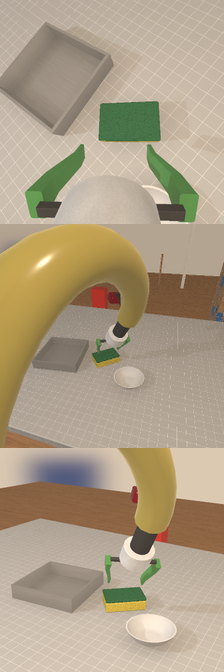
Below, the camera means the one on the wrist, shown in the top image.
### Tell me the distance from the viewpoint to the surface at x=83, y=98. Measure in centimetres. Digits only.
27.0

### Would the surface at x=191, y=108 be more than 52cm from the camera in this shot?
No.

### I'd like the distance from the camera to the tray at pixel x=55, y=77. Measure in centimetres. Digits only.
31.7

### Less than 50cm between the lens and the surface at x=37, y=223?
Yes.

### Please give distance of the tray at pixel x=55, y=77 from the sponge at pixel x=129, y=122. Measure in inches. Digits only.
7.6

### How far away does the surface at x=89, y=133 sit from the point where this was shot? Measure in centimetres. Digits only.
27.3

